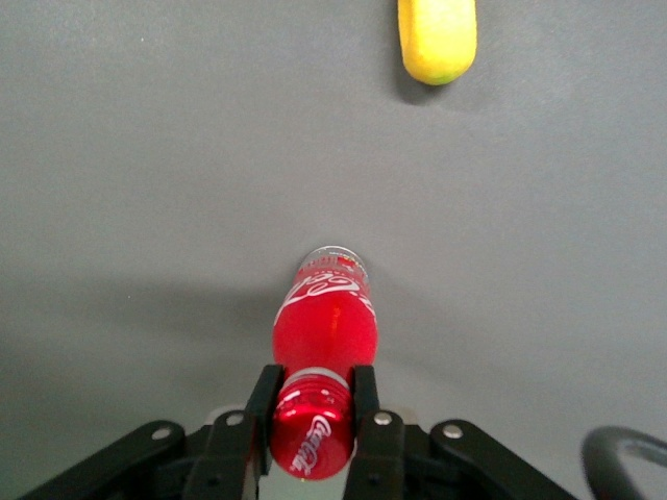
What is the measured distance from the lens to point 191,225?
0.294 meters

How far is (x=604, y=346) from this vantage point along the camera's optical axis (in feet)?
1.023

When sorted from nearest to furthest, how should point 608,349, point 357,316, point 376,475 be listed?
point 376,475 → point 357,316 → point 608,349

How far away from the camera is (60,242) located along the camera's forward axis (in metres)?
0.297

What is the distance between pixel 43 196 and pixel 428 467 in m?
0.319

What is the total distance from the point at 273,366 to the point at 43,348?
0.888 feet

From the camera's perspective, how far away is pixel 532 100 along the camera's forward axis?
0.905 feet

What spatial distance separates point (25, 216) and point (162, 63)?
152 mm

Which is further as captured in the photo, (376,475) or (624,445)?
(624,445)

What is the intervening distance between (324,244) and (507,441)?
0.731ft

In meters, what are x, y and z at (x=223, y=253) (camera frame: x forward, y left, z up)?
(0.298, 0.085, -0.002)

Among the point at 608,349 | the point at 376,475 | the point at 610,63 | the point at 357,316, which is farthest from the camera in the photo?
the point at 608,349

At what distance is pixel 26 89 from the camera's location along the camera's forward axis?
276mm

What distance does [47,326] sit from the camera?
1.017 feet

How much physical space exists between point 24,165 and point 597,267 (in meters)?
0.427

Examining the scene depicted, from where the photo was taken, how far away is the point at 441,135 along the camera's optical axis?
0.921 feet

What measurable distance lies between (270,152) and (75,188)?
0.475 ft

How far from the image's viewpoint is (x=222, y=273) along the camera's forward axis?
30.1 cm

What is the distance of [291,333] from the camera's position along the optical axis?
0.166 m

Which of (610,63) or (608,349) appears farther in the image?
(608,349)

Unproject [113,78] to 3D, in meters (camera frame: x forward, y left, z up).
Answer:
(0.274, 0.155, 0.118)

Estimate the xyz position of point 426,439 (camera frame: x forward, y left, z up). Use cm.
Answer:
(10.7, -2.4, -5.1)
